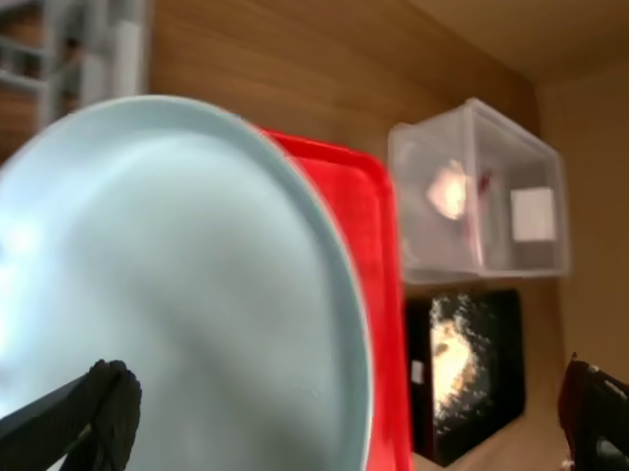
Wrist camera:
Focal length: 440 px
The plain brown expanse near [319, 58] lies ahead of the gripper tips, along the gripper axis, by 38 cm.
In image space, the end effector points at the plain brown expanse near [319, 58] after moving up.
